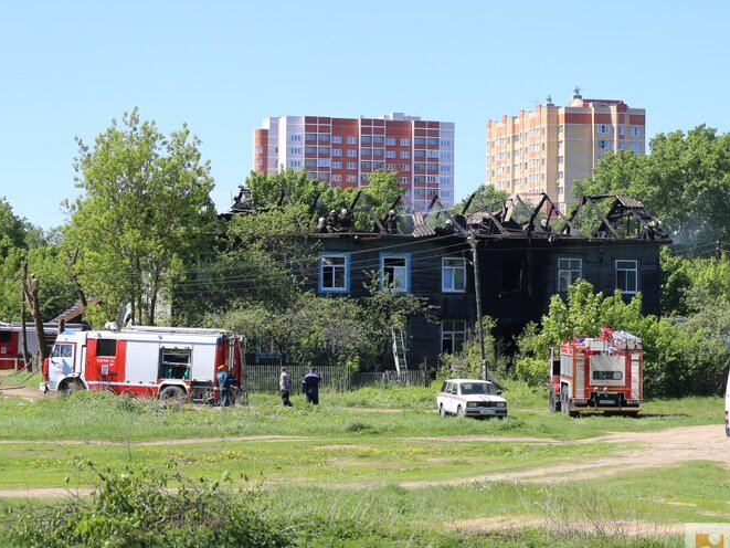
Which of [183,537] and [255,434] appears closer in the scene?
[183,537]

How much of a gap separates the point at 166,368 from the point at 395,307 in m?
17.9

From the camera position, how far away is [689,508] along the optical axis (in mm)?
21574

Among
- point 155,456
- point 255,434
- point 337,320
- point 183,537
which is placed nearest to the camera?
point 183,537

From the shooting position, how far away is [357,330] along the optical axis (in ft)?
192

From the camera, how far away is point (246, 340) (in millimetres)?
58394

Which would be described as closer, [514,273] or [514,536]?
[514,536]

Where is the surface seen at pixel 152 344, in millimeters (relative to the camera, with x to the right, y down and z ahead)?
(-7940, 2631, 46316)

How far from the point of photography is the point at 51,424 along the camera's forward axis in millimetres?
34465

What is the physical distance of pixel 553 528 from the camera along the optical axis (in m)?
18.2

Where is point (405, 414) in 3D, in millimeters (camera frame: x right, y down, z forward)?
(1471, 5066, 43923)

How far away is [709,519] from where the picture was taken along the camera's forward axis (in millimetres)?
20045

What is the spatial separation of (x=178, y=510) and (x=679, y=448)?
2101cm

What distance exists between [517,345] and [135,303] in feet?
62.8

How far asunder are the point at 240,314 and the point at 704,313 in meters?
23.1

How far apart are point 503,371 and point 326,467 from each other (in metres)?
32.3

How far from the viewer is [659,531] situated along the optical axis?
60.4ft

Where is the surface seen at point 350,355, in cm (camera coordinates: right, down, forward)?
(-69, 390, 5884)

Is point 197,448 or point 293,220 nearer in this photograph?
point 197,448

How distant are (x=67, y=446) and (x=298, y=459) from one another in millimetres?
6126

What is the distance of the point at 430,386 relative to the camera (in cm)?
5804

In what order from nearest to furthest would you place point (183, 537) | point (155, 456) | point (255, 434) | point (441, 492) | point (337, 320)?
point (183, 537)
point (441, 492)
point (155, 456)
point (255, 434)
point (337, 320)

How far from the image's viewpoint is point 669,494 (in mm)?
23430
